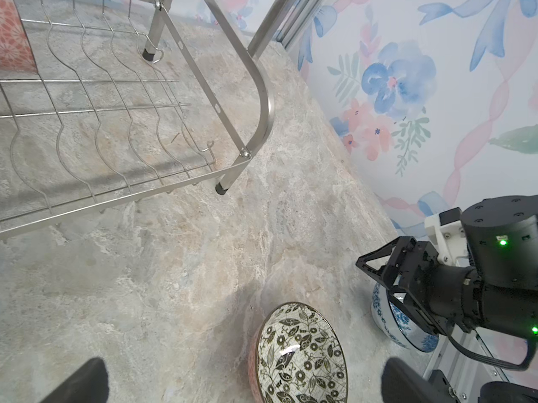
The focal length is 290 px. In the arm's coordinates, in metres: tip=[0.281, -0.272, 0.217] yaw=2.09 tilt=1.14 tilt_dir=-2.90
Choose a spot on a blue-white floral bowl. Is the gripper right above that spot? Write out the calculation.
Blue-white floral bowl: at (397, 326)
Going straight down, the gripper lands at: (120, 400)
Error right in the image ≈ 0.343 m
Error up in the image ≈ 0.083 m
Image right, in the arm's axes = (cos(yaw), sin(yaw)) = (cos(2.09), sin(2.09)) = (-0.496, 0.868)
Image up, in the arm's axes = (-sin(yaw), cos(yaw)) = (-0.868, -0.496)
Move = error right × image right + error up × image up = 0.343 × (-0.496, 0.868) + 0.083 × (-0.868, -0.496) = (-0.242, 0.257) m
Target = tip + move = (0.281, -0.272) + (-0.242, 0.257) = (0.039, -0.015) m
Distance to move = √((-0.242)² + 0.257²) = 0.353 m
Lined up (within 0.02 m)? 0.353 ≥ 0.02, so no
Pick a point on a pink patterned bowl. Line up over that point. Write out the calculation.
Pink patterned bowl: at (298, 373)
Going straight down, the gripper lands at: (120, 400)
Error right in the image ≈ 0.186 m
Error up in the image ≈ 0.026 m
Image right, in the arm's axes = (cos(yaw), sin(yaw)) = (cos(2.09), sin(2.09)) = (-0.496, 0.868)
Image up, in the arm's axes = (-sin(yaw), cos(yaw)) = (-0.868, -0.496)
Move = error right × image right + error up × image up = 0.186 × (-0.496, 0.868) + 0.026 × (-0.868, -0.496) = (-0.115, 0.149) m
Target = tip + move = (0.281, -0.272) + (-0.115, 0.149) = (0.166, -0.123) m
Distance to move = √((-0.115)² + 0.149²) = 0.188 m
Already lined up (within 0.02 m)? 0.188 ≥ 0.02, so no
